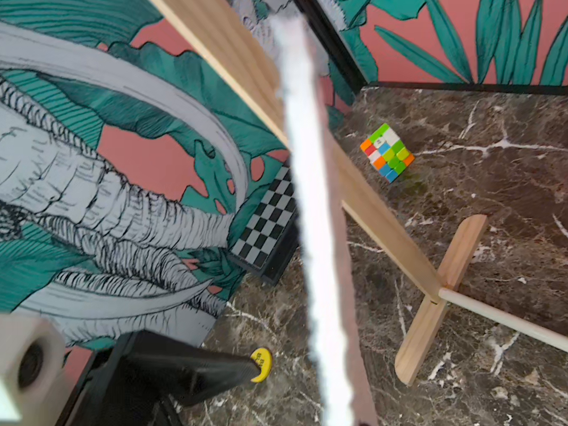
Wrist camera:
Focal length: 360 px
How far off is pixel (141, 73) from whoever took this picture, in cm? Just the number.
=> 60.2
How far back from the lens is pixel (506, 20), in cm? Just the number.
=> 46.8
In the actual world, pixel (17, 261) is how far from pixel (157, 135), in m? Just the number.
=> 0.258
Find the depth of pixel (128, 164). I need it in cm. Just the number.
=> 62.2
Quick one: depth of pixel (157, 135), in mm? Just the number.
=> 632
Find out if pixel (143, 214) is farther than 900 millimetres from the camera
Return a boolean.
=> False
